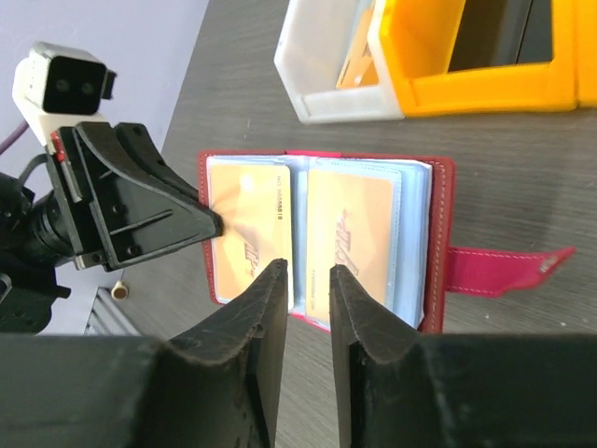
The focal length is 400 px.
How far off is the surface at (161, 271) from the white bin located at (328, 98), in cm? 38.7 centimetres
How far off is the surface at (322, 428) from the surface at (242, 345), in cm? 31.1 centimetres
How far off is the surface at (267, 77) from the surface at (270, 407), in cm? 48.2 centimetres
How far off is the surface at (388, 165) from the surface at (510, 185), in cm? 14.4 centimetres
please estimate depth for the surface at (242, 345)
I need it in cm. 7.0 centimetres
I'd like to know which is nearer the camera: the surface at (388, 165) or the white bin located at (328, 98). the surface at (388, 165)
